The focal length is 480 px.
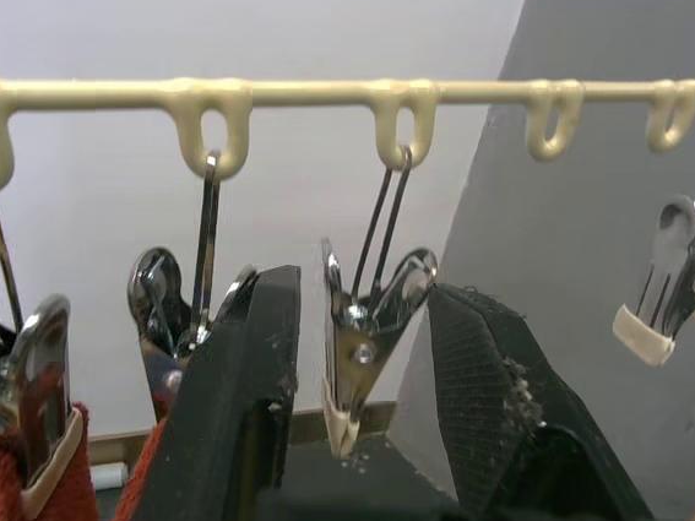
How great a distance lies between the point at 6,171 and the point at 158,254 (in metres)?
0.048

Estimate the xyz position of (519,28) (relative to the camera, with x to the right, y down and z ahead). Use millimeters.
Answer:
(263, -355, 745)

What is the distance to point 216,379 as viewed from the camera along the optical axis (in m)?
0.066

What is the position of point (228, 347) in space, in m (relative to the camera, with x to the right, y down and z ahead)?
(-0.018, 0.013, 0.071)

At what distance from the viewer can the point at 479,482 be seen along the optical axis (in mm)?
73

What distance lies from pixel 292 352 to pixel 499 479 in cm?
3.4

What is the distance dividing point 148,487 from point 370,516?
0.090ft

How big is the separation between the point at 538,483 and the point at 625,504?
1.1cm

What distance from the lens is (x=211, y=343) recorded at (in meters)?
0.073

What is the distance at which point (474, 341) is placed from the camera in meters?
0.082

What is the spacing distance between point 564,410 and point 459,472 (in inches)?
0.95

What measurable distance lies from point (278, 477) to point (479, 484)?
0.031m

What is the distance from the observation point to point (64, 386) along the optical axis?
132mm

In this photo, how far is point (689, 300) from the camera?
175mm

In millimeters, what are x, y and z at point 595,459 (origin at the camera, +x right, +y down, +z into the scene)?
(32, 25, 62)

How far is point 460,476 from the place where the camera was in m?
0.081

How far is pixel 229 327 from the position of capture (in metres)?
0.075

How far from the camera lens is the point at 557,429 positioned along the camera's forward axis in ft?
0.210
